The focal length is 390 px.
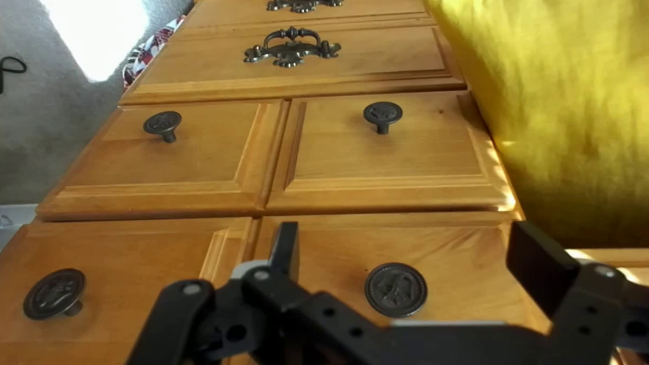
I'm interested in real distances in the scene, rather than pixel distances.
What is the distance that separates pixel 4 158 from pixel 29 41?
38.8 cm

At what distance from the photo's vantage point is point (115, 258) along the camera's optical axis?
10.13 inches

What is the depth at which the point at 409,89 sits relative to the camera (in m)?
0.377

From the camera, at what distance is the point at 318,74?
404 mm

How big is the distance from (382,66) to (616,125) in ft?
0.694

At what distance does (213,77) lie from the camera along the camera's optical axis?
42.0cm

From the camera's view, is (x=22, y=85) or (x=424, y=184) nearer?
(x=424, y=184)

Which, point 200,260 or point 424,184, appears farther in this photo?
point 424,184

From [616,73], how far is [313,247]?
0.756 ft

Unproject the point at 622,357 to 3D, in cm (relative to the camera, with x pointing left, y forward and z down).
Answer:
(-13.8, 17.9, 8.1)

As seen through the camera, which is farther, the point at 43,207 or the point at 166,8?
the point at 166,8

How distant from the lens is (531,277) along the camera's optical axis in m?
0.140

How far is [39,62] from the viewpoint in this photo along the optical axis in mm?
840

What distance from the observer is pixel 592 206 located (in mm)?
326

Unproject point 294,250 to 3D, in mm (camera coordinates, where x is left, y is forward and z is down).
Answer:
(10, 136, 24)

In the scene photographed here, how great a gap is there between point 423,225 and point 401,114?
0.320 ft

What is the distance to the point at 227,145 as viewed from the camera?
0.335 meters
